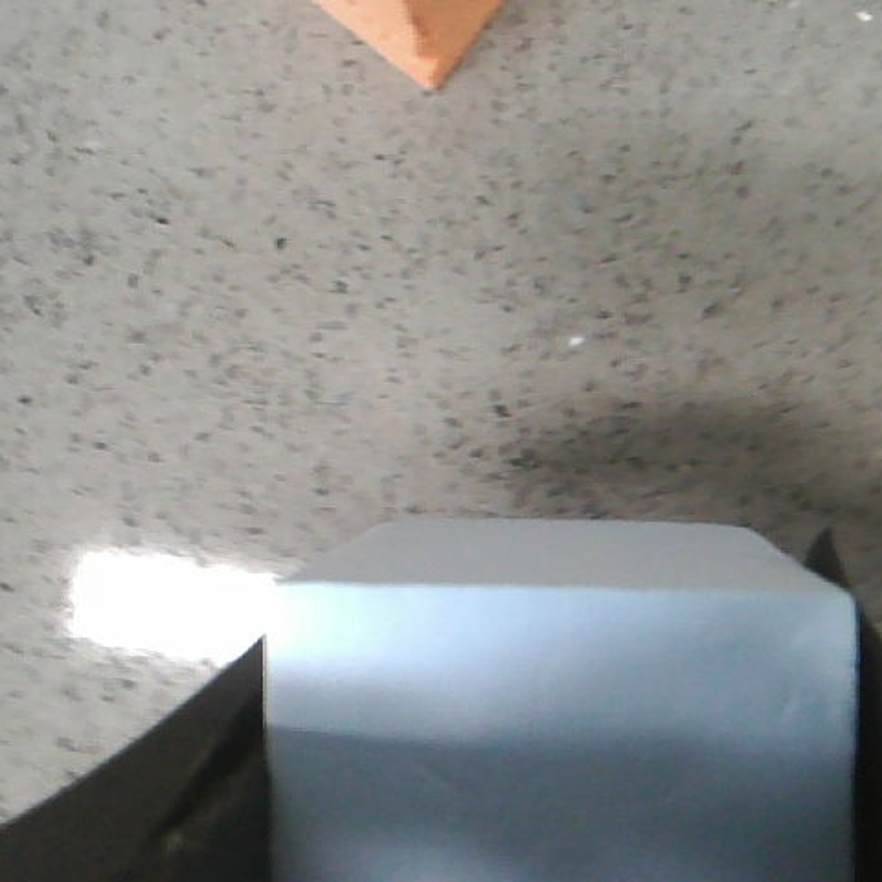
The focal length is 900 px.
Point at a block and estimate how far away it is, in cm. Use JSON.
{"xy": [508, 699], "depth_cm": 9.2}
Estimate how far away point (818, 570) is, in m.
0.200
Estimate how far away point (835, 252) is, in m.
0.203
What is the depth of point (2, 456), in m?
0.199
